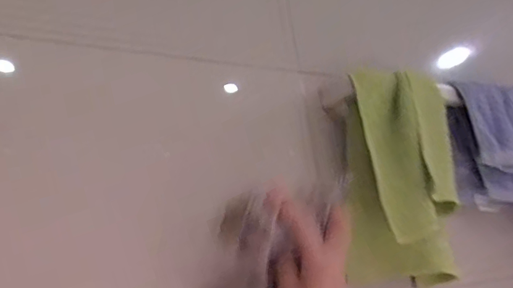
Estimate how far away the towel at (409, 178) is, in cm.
49.3
